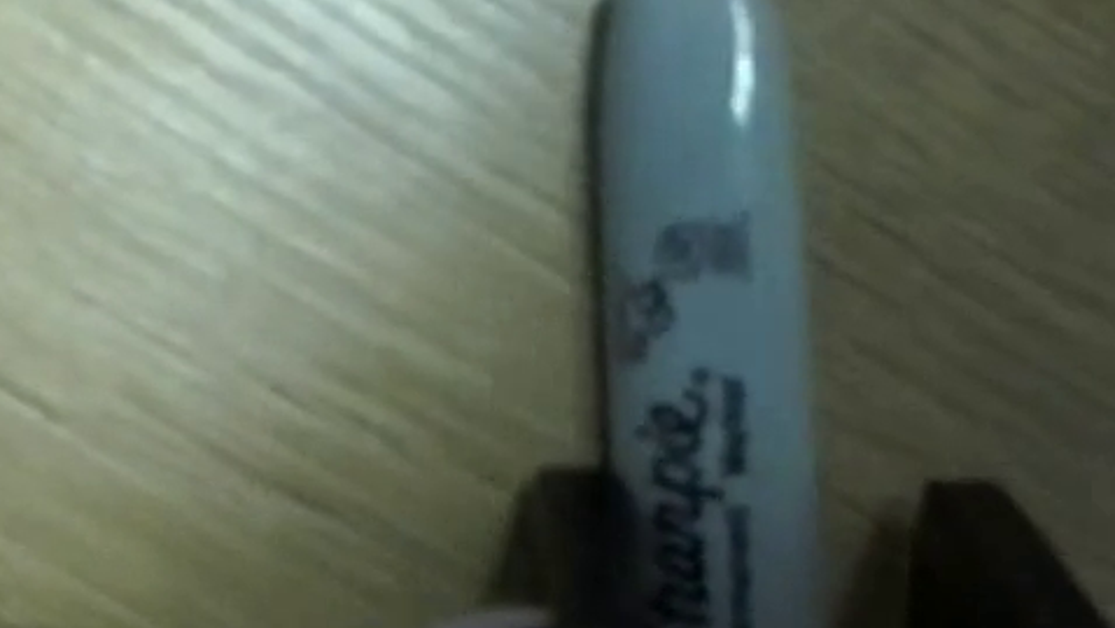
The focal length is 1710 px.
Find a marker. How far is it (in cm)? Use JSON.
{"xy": [703, 192], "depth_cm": 15.9}
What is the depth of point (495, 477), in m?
0.17
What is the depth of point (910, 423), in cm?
17.8
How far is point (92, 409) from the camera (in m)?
0.17
